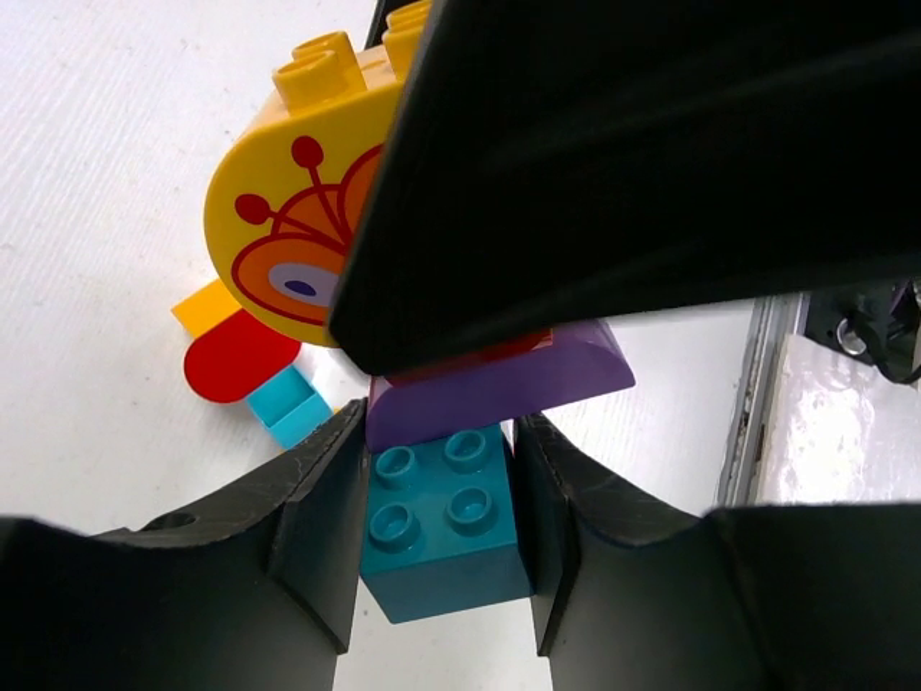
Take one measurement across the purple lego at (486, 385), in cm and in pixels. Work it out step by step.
Real size ≈ 5.7 cm
Edges: (368, 418), (619, 350)
Apparent size = sqrt((619 - 368)^2 + (418 - 350)^2) = 260 px
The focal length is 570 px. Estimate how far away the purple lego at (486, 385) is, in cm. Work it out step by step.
Depth = focal length * real size / apparent size = 570 * 5.7 / 260 = 12.5 cm
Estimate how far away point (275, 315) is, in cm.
8.9
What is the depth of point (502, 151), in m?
0.056
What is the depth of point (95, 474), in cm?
31.3
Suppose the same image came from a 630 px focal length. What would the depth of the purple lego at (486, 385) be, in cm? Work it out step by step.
Depth = focal length * real size / apparent size = 630 * 5.7 / 260 = 13.8 cm
